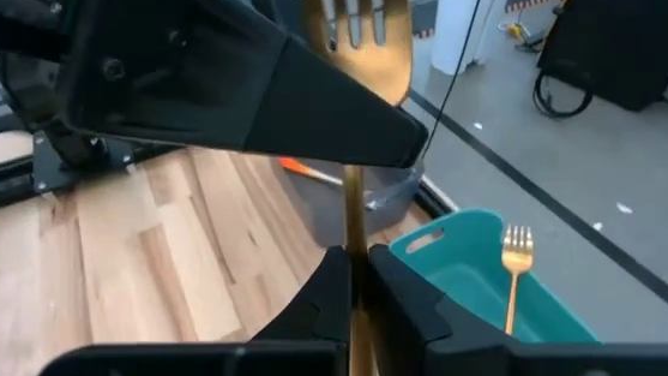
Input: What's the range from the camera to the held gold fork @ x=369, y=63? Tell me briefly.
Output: About 0.098 meters from the camera.
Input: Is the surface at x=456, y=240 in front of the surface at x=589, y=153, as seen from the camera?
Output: Yes.
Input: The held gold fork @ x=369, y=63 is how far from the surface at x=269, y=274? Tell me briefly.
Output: roughly 0.360 meters
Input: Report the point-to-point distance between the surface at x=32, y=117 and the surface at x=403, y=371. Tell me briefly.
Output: The distance is about 0.527 meters.
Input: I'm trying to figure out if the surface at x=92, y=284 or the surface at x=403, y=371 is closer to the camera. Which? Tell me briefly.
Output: Closer: the surface at x=403, y=371
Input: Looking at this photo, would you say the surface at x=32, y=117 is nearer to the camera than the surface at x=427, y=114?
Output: Yes.
